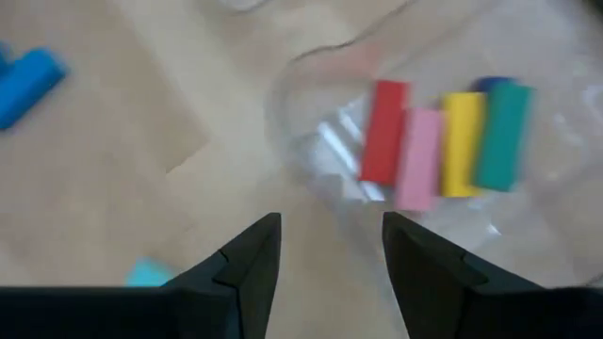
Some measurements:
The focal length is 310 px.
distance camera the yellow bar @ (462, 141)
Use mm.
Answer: 216 mm
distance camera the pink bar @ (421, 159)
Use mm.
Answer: 214 mm
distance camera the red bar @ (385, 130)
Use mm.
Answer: 222 mm
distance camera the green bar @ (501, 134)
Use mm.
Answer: 206 mm
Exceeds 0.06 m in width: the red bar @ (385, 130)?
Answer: No
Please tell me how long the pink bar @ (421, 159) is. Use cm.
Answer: 7.2 cm
